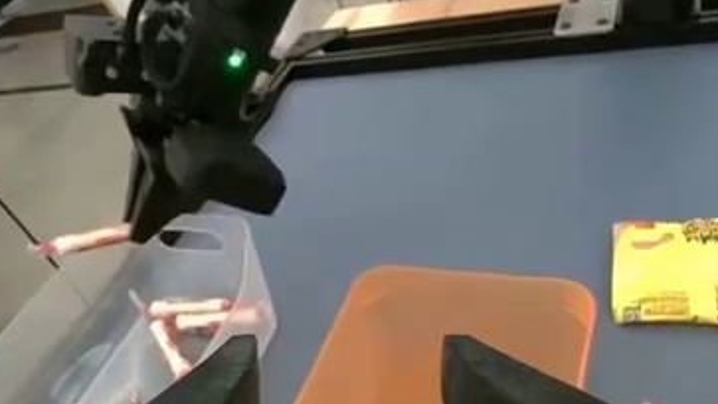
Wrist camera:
[request] Is the pale pink stick located at (x=109, y=236) less than 20 cm from where the fingers end? Answer yes or no.
[reply] no
[request] How far forward until the jaws are level with the yellow packet located at (x=689, y=266)? Give it in cm.
[reply] 24.5
[request] right of the claw: the yellow packet located at (x=689, y=266)? Answer yes or no.
[reply] yes
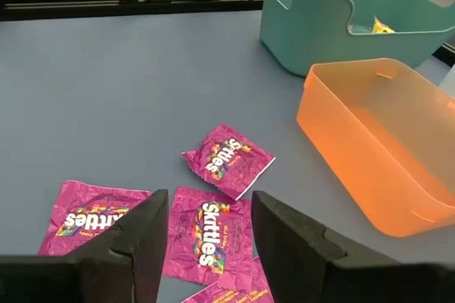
[request] Is the magenta packet located at (x=229, y=161) less than 10 cm from where the fingers end? Answer yes or no.
[reply] no
[request] How far forward until the jaws are level with the orange bin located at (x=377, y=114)? Give it in cm.
[reply] 24.2
[request] right of the claw: the orange bin? Answer yes or no.
[reply] yes
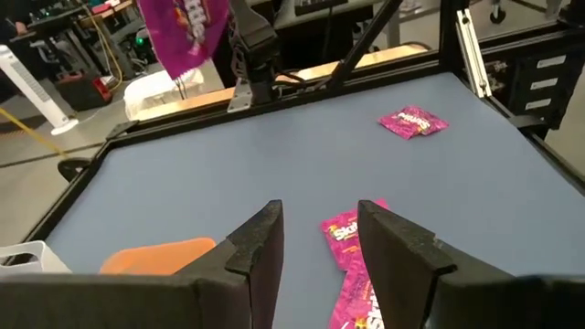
[request] Is the magenta packet located at (x=411, y=122) less than 50 cm from where the fingers end? Answer yes or no.
[reply] yes
